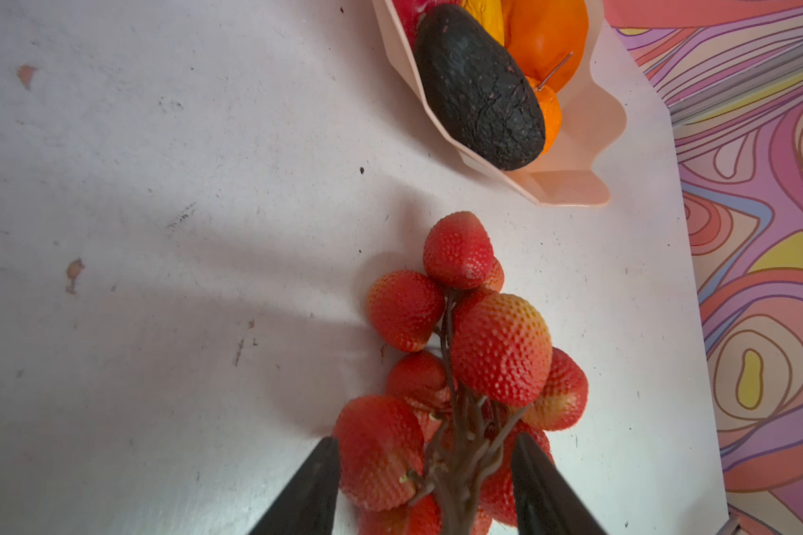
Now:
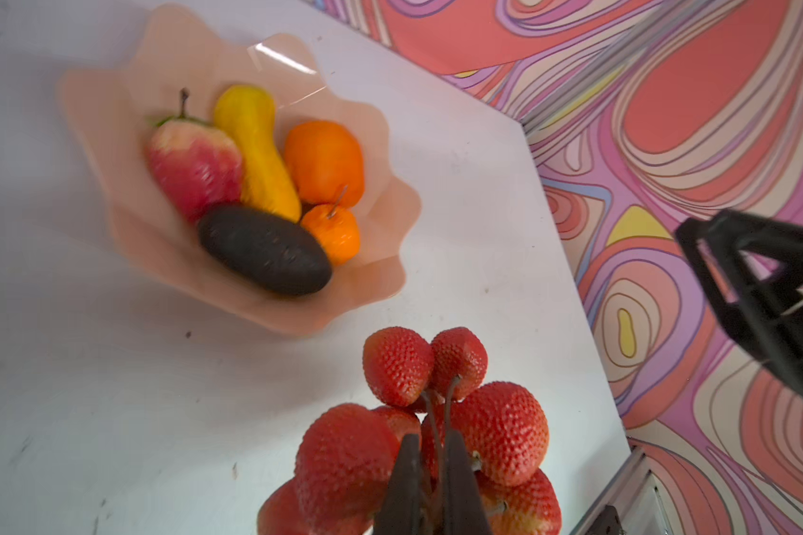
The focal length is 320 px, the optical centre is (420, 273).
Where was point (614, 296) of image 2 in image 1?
[744, 332]
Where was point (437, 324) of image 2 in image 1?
[580, 283]
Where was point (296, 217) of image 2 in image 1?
hidden
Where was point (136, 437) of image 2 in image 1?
[295, 262]
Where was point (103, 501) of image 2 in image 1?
[251, 322]
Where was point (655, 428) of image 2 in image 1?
[764, 500]
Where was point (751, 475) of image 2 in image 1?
out of view
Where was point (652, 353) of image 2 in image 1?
[785, 412]
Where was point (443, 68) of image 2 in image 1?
[613, 16]
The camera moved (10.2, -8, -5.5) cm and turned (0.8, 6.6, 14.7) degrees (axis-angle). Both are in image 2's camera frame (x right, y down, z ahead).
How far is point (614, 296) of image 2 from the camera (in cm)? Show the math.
In image 1: (744, 332)
Lens distortion: small
With the camera's turn undone = (744, 332) rotated by (-0.8, -6.6, -14.7) degrees = (682, 259)
Disparity in x = 682 - 614 = 68 px
Pixels from centre = 682 - 420 = 262 px
Depth = (focal length · move right - pixels from centre · move ahead) / disparity = (320 · 10.2 - 262 · (-5.5)) / 68 = (3264 - (-1441)) / 68 = 4705 / 68 = 69.2 cm
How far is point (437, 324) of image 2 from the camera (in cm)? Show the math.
In image 1: (580, 283)
Lens distortion: small
With the camera's turn undone = (580, 283) rotated by (-0.8, -6.6, -14.7) degrees = (535, 252)
Disparity in x = 535 - 437 = 98 px
Pixels from centre = 535 - 420 = 115 px
Depth = (focal length · move right - pixels from centre · move ahead) / disparity = (320 · 10.2 - 115 · (-5.5)) / 98 = (3264 - (-632.5)) / 98 = 3896.5 / 98 = 39.8 cm
